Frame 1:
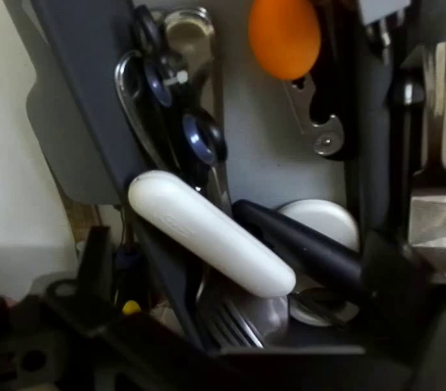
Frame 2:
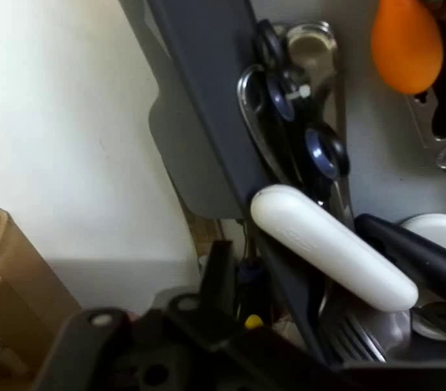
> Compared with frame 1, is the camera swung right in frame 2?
no
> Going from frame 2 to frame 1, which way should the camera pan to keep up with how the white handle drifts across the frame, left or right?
left
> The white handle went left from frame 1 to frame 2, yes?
no
